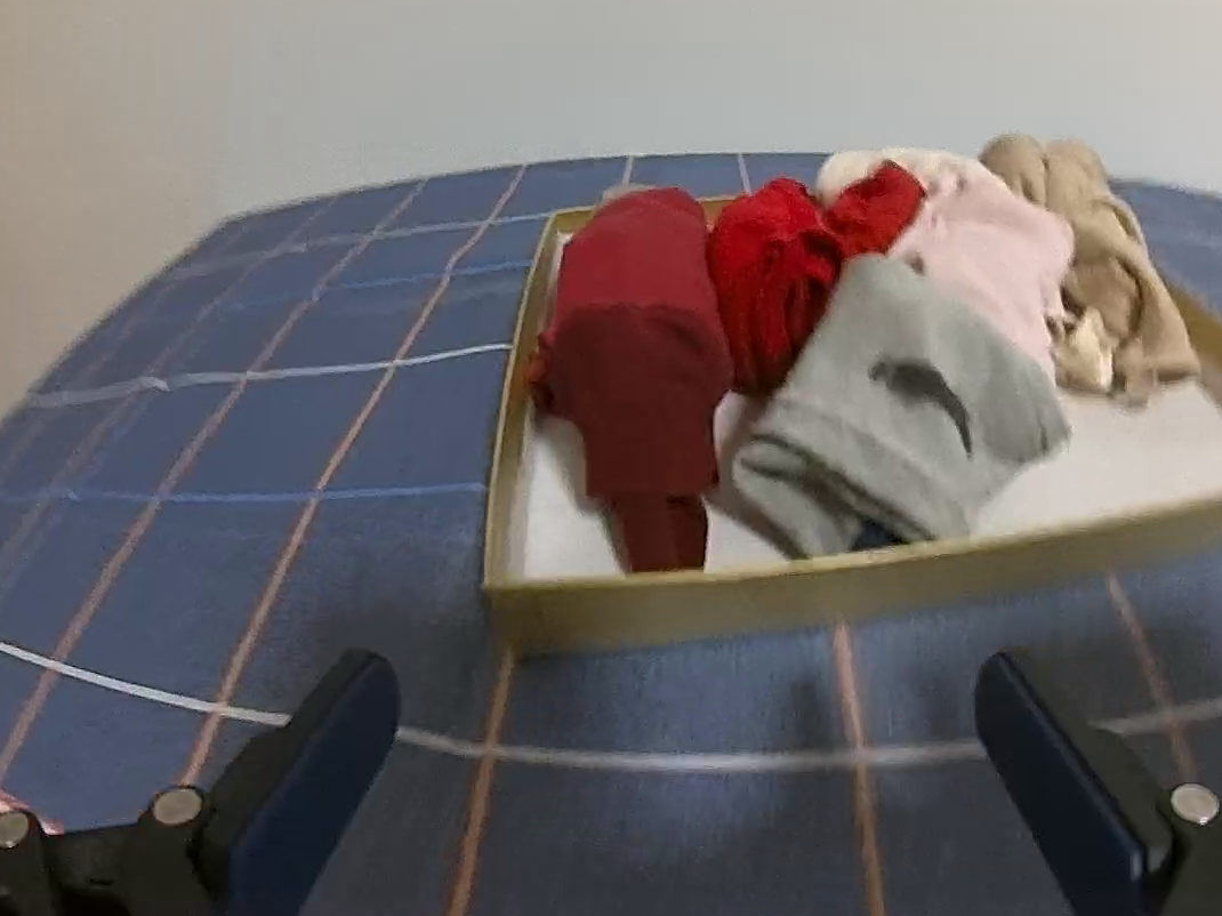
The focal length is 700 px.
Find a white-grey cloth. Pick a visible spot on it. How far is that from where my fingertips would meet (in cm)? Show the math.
Where the fingertips would meet: at (686, 640), depth: about 13.1 cm
White-grey cloth: at (909, 411), depth: about 17.7 cm
Ahead = object depth - fingertip depth = 17.7 - 13.1 = 4.6 cm
Right of the fingertips: about 5.9 cm
Down from the fingertips: about -4.7 cm
Total distance = sqrt(ahead^2 + right^2 + down^2) = sqrt(4.6^2 + 5.9^2 + (-4.7)^2) = 8.8 cm
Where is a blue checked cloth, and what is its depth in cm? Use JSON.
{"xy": [243, 483], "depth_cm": 24.5}
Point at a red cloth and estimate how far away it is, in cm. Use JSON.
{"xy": [776, 246], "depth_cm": 22.6}
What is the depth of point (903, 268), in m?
0.196
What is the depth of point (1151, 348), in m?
0.235
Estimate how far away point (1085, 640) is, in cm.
17.0
